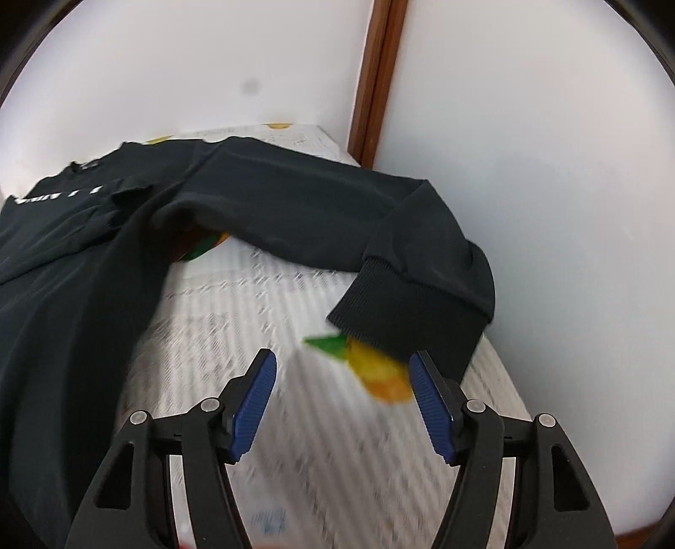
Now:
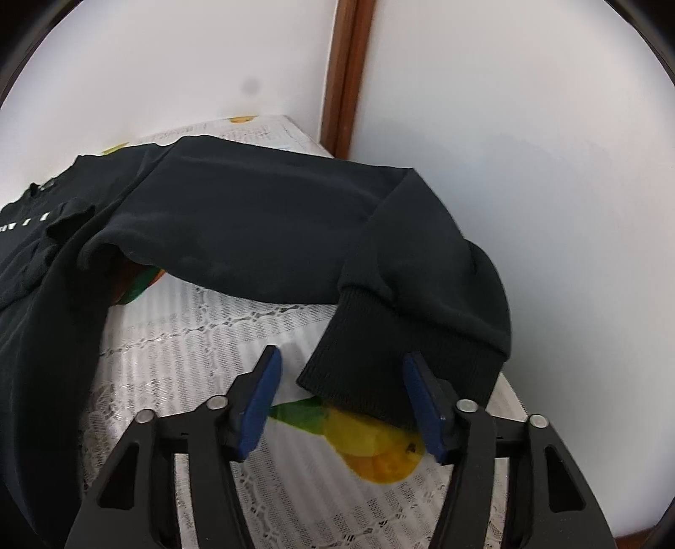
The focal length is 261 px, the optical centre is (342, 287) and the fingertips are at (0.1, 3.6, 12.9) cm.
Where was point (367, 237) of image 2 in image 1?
[384, 224]
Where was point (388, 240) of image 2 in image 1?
[400, 227]
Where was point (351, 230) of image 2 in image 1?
[373, 220]
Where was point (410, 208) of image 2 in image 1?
[418, 207]
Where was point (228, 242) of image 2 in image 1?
[281, 220]
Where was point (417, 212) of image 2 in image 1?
[423, 210]
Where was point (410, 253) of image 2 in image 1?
[415, 237]
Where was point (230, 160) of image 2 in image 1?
[273, 161]
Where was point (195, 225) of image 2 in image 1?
[255, 205]
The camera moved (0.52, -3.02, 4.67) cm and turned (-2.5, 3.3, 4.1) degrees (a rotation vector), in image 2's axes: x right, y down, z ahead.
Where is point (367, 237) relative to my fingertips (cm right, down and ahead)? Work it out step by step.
Same point in image 1: (384, 224)
Lens distortion: too large to triangulate
Depth ≈ 14.5 cm
Right of the camera = (x − centre x) × depth / focal length = (367 − 342) × 14.5 / 261 = 1.4 cm
Down from the camera = (y − centre y) × depth / focal length = (237 − 287) × 14.5 / 261 = -2.8 cm
From the fingertips = (right, down, depth) − fingertips = (1.4, -2.8, 14.5) − (0.1, 3.6, 12.9) = (1.3, -6.4, 1.6) cm
If I closed now, would that point be between the fingertips? no
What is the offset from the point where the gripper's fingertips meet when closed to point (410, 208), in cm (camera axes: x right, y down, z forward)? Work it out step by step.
Same point in image 1: (418, 207)
Lens distortion: too large to triangulate
Depth ≈ 16.3 cm
Right of the camera ≈ 4.5 cm
Down from the camera ≈ -5.2 cm
From the fingertips = (right, down, depth) − fingertips = (4.5, -5.2, 16.3) − (0.1, 3.6, 12.9) = (4.4, -8.8, 3.4) cm
If I closed now, would that point be between the fingertips? no
